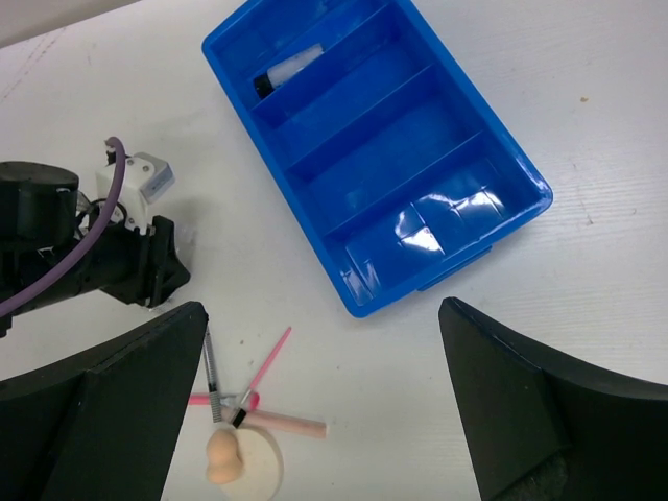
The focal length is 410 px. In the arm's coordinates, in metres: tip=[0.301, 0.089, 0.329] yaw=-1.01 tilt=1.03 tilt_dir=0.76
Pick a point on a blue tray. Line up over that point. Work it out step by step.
Blue tray: at (415, 214)
Going straight down, the gripper lands at: (423, 306)
Offset right in the picture ≈ -0.002 m
Offset up in the picture ≈ 0.096 m
Picture right, in the arm's axes = (cos(yaw), sin(yaw)) = (cos(-1.01), sin(-1.01)) = (0.532, -0.847)
Picture up, in the arm's axes = (-sin(yaw), cos(yaw)) = (0.847, 0.532)
Move = offset right · picture right + offset up · picture up = -0.002 · (0.532, -0.847) + 0.096 · (0.847, 0.532) = (0.080, 0.053) m
Target = tip + move = (0.301, 0.089) + (0.080, 0.053) = (0.381, 0.142) m
Distance to move = √(0.080² + 0.053²) = 0.096 m
Lined up before the move (within 0.02 m)? 0.096 ≥ 0.02, so no
